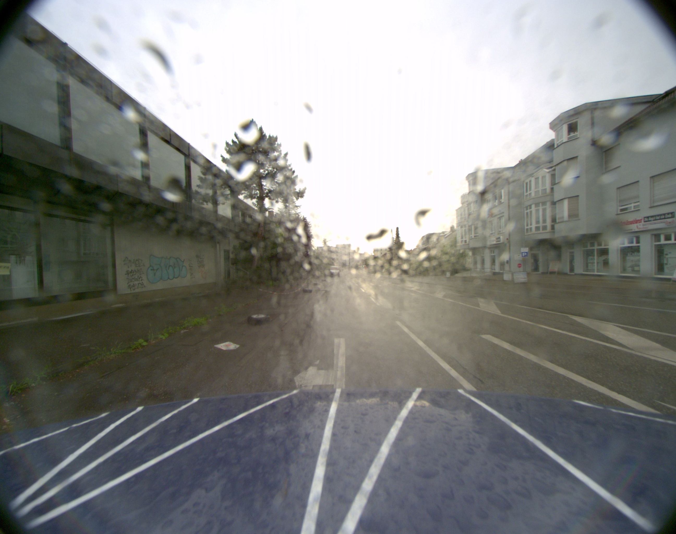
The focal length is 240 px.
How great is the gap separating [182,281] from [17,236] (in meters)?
6.54

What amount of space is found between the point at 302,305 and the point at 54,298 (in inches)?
340

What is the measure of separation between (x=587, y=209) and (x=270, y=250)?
2364cm

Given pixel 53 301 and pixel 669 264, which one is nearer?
pixel 53 301

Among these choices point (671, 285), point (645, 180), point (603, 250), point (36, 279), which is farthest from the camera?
point (603, 250)

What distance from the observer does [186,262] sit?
1291cm

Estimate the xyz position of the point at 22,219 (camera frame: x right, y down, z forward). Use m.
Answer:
(-8.58, -1.36, 6.43)

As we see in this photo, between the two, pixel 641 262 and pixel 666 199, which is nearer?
pixel 666 199

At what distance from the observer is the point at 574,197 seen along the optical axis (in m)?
17.1

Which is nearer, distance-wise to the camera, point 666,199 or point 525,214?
point 666,199

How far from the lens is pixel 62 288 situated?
27.9 ft

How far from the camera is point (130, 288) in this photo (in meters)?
9.39

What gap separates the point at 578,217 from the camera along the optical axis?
55.8 feet

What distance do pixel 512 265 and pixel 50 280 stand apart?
29893mm

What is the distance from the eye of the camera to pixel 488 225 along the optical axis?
90.0ft

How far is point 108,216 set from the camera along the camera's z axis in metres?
8.21

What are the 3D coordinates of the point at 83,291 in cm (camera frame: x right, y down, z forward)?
(-993, 87, 922)

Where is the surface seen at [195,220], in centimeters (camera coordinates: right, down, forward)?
(-700, -239, 1159)

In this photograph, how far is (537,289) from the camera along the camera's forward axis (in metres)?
14.2

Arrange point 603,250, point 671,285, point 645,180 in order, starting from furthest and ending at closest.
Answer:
point 603,250
point 645,180
point 671,285

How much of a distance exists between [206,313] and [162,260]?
4787 mm

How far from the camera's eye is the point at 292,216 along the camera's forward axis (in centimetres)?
3263

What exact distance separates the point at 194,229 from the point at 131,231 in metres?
2.77
